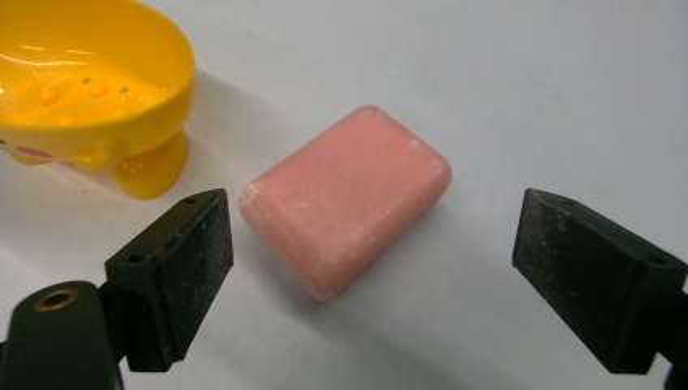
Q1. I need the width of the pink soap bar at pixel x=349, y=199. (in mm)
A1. 52 mm

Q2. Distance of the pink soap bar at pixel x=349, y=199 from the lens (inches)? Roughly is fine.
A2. 5 in

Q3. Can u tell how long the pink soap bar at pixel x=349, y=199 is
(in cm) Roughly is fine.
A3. 7 cm

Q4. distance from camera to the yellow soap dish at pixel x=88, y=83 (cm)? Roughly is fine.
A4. 16 cm

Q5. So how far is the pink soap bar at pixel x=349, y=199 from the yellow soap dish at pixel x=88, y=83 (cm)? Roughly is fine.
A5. 14 cm

